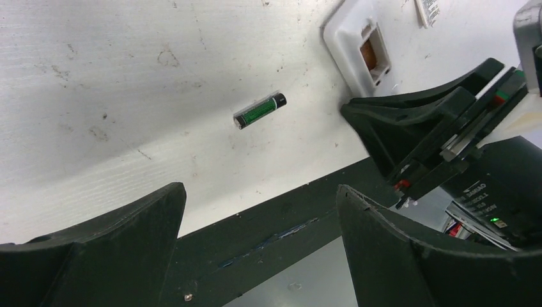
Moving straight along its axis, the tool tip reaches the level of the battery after 8.0 cm.
